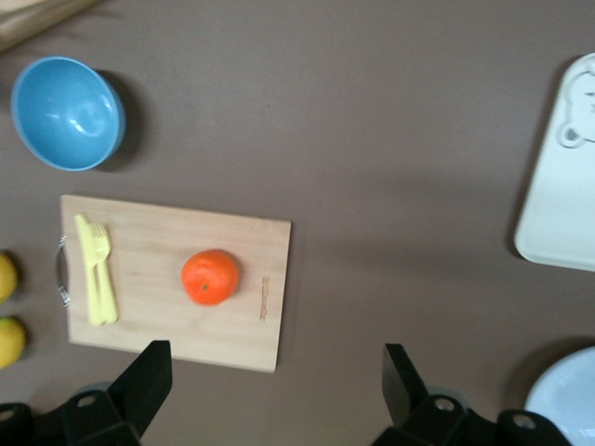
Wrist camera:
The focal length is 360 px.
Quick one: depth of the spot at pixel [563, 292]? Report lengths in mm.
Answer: roughly 509 millimetres
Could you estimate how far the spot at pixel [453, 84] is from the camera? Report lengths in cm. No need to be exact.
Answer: roughly 45 centimetres
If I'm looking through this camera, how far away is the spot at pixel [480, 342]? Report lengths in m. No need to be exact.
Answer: roughly 0.54 metres
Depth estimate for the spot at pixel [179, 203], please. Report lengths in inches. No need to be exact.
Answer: roughly 20 inches
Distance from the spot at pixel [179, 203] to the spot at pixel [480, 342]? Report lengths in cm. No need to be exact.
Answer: roughly 49 centimetres
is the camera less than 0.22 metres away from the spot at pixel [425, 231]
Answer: nope
